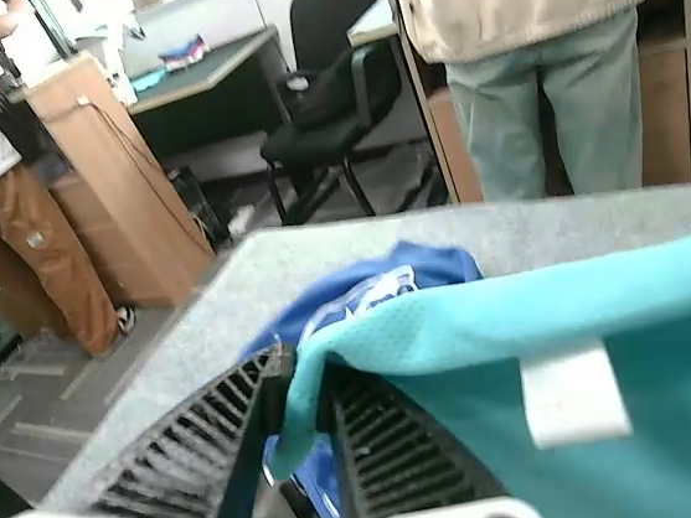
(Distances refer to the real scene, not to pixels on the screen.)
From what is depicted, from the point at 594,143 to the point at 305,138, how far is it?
120.5 centimetres

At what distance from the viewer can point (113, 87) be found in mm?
2182

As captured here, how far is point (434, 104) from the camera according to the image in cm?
132.2

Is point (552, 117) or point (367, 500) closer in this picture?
point (367, 500)

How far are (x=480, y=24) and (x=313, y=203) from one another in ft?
4.57

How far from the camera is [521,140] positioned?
1121 mm

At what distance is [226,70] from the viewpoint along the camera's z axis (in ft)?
6.87

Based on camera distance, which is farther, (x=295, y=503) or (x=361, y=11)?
(x=361, y=11)

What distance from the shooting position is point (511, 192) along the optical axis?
1191 mm

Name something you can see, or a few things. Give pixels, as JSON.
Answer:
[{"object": "teal shirt", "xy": [534, 336]}, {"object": "white label", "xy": [573, 392]}]

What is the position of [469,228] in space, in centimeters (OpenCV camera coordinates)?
(13.4, -3.3, 61.6)

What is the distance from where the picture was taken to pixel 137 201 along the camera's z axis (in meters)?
2.14

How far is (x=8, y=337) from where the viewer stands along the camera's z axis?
100.89 inches

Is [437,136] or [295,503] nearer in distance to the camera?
[295,503]

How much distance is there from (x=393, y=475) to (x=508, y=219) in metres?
0.55

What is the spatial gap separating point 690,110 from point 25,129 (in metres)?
1.97

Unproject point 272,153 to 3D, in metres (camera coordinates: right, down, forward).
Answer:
(-0.279, -0.404, 2.139)

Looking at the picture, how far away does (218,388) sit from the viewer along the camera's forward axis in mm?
112
